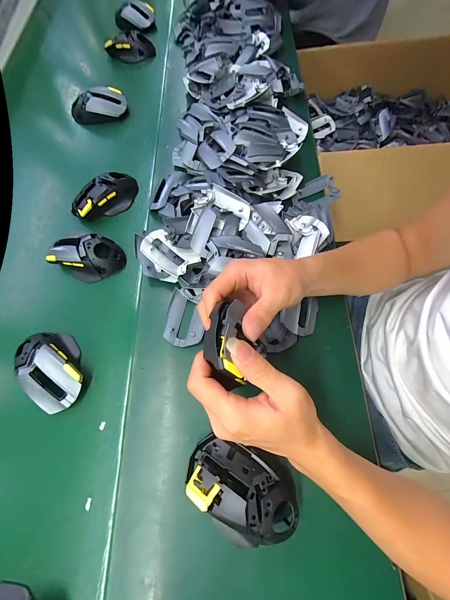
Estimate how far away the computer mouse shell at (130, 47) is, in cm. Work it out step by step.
Edge pixels: (104, 47), (154, 47)
Actual span: about 12.1 cm
Apparent span = 154 - 104 = 50 px
Focal length: about 250 px
Distance from the camera = focal length * actual span / apparent span = 250 * 12.1 / 50 = 60.5 cm
